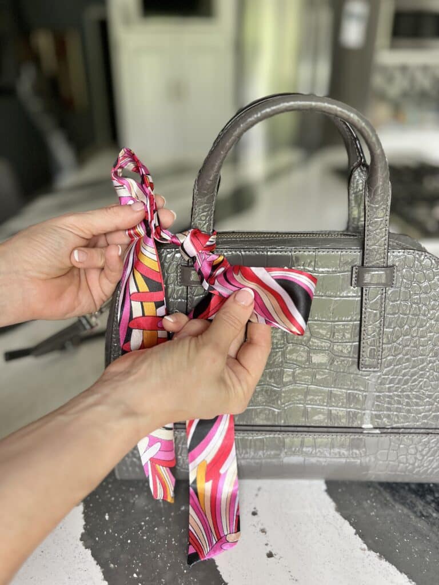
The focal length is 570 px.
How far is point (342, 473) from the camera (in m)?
0.443
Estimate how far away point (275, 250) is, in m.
0.404
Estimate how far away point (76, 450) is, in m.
0.316
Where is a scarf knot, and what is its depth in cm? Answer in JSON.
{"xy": [150, 333], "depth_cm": 40.5}
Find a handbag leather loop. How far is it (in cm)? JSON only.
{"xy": [371, 199], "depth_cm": 38.6}
